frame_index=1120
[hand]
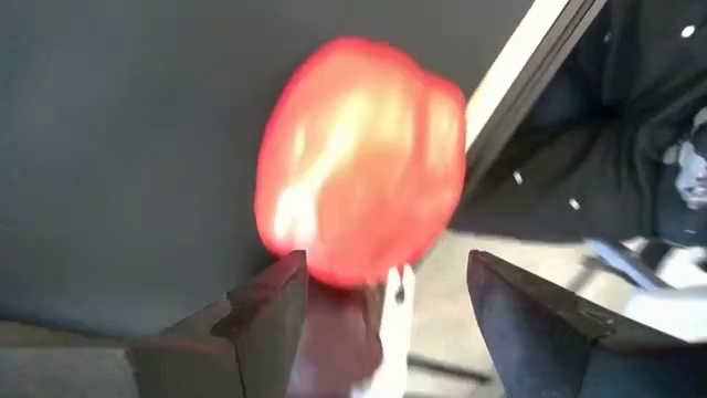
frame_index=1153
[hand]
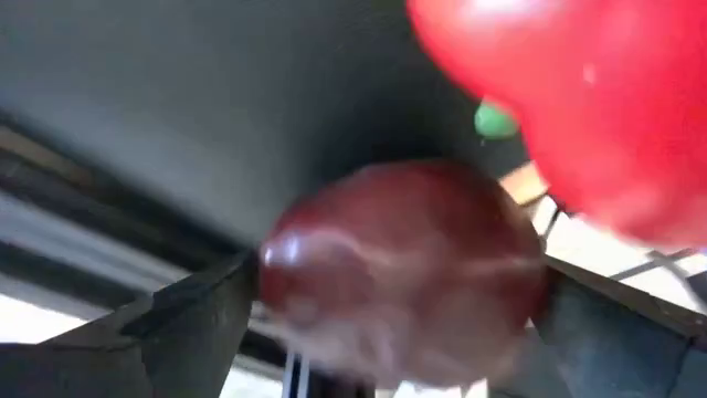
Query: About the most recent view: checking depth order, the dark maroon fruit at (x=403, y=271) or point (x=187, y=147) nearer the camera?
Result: dark maroon fruit at (x=403, y=271)
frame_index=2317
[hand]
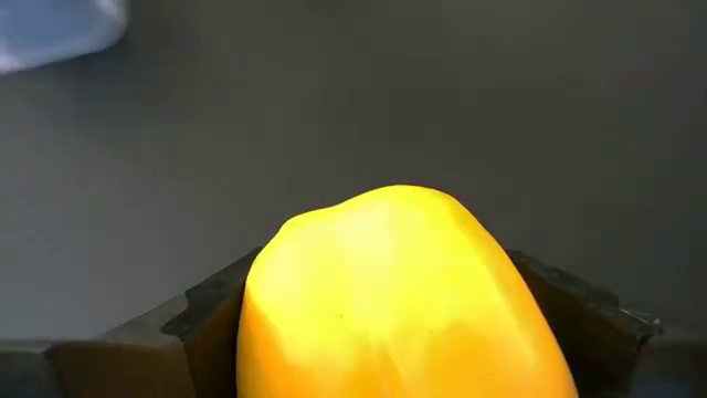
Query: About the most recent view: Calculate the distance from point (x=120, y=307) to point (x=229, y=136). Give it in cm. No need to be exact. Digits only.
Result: 11
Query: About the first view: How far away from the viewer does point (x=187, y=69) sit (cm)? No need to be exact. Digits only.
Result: 15
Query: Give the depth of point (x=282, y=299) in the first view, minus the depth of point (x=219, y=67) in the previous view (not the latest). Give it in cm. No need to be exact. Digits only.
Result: -2
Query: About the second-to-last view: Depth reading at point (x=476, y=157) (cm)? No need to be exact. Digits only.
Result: 12
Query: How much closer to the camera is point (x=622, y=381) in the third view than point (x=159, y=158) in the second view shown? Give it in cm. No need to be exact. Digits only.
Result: 6
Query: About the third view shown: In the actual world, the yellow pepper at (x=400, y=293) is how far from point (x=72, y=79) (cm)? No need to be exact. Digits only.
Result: 25
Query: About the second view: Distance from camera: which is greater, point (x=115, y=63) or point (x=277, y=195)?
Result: point (x=277, y=195)
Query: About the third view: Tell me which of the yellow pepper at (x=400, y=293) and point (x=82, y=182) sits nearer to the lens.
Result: yellow pepper at (x=400, y=293)
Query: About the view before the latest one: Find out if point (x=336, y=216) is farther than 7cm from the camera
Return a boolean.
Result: true
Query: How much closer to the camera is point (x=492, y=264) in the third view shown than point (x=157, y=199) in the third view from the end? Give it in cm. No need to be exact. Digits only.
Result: 11
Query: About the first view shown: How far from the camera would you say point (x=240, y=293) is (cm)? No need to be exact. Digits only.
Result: 8
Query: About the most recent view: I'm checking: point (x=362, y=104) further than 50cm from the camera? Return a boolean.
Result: false
